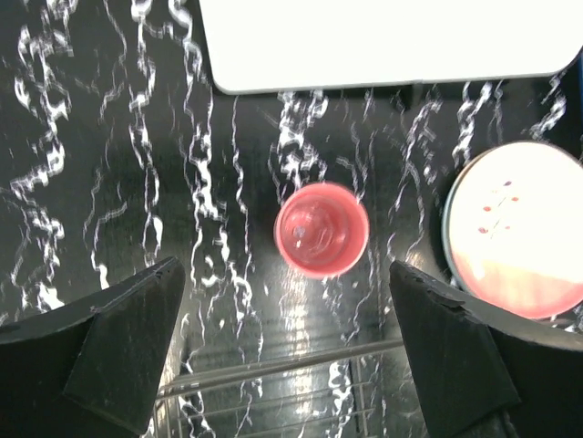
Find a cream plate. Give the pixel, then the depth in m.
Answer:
(515,229), 0.423 m

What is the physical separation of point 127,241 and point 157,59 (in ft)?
0.652

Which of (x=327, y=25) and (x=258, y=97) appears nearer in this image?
(x=327, y=25)

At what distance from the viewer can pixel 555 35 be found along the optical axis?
0.377 metres

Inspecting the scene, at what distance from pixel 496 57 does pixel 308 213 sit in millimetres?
276

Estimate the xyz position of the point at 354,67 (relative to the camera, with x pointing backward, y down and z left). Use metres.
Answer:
(-0.382, -0.166, -0.067)

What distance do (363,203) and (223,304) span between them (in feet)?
0.634

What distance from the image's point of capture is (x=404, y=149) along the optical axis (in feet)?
1.389

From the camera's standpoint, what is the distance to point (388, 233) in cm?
41.6

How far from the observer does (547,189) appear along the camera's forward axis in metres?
0.428

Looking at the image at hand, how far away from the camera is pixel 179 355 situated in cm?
37.5

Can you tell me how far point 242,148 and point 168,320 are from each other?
28.9 centimetres

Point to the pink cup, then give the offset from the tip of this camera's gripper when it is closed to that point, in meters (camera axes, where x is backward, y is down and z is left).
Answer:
(321, 229), offset (-0.208, -0.012, -0.030)

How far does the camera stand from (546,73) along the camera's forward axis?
413mm

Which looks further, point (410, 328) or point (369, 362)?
point (369, 362)

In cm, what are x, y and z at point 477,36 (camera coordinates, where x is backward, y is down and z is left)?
(-36.8, -19.4, -19.4)

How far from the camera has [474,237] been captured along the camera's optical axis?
41.3 cm

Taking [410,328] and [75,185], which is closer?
[410,328]

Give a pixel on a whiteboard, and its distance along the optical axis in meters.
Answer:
(383,41), 0.362 meters

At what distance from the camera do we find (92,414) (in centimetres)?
8.1
